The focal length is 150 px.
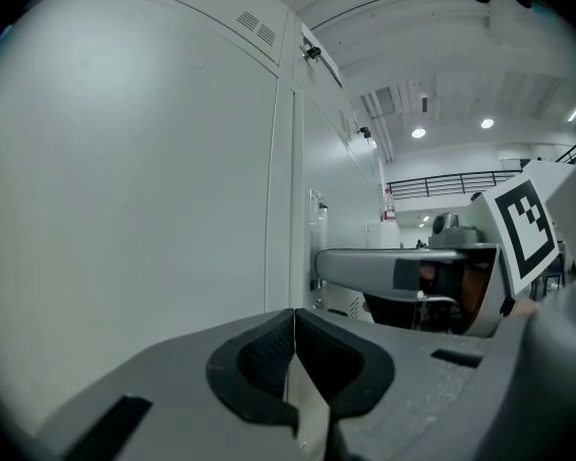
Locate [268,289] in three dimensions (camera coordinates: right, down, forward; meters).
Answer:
(-0.016, 0.048, 0.120)

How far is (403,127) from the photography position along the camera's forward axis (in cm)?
386.4

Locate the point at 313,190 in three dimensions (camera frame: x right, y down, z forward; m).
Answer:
(0.031, -0.048, 0.182)

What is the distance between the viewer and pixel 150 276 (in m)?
0.06

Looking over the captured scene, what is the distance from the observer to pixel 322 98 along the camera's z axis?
241 millimetres

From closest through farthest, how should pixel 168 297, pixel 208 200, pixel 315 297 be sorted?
pixel 168 297 → pixel 208 200 → pixel 315 297

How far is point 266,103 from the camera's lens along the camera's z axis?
0.427 ft

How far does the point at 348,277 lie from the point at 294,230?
68 mm

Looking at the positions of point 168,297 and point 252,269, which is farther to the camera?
point 252,269

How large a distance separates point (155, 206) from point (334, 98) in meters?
0.43

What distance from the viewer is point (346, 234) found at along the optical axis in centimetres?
25.7

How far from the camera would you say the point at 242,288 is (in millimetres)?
103

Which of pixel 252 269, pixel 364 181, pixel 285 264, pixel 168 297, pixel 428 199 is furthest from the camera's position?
pixel 428 199

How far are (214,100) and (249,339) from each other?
0.512 ft

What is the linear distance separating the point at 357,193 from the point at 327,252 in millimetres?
268

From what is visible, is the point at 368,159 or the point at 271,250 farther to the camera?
the point at 368,159

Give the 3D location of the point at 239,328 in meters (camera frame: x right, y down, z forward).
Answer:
(-0.026, 0.053, 0.073)

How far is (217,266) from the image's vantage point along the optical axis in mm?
91

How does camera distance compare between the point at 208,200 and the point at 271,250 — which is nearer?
the point at 208,200

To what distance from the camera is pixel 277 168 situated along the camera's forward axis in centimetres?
13.8

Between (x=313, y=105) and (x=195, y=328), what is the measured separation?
1.020 feet

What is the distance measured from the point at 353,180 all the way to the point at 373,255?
10.73 inches

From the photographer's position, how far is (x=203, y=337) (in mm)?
60
